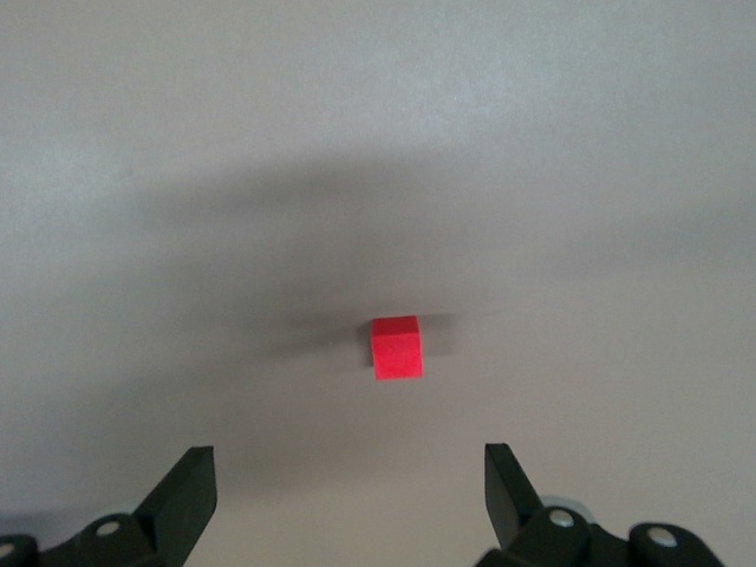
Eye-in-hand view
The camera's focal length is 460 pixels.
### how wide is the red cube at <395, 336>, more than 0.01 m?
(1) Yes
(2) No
1

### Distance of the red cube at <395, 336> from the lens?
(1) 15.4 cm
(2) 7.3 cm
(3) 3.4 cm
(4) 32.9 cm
4

